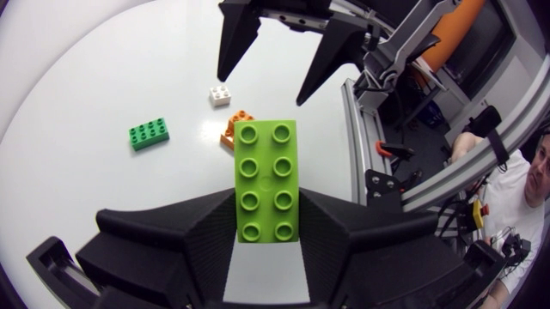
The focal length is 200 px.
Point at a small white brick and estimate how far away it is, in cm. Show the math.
Location: (220, 95)
Opposite edges: (209, 98), (229, 93)
Span in pixels = √((229 - 209)² + (98 - 93)²) = 21 px
Physical span ≈ 3.7 cm
Distance from the camera = focal length · physical span / span in pixels = 200 · 3.7 / 21 = 35.2 cm
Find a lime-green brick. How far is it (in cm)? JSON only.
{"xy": [267, 179], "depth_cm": 9.6}
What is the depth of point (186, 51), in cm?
41.8
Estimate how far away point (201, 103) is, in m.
0.340
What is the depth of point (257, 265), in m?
0.218
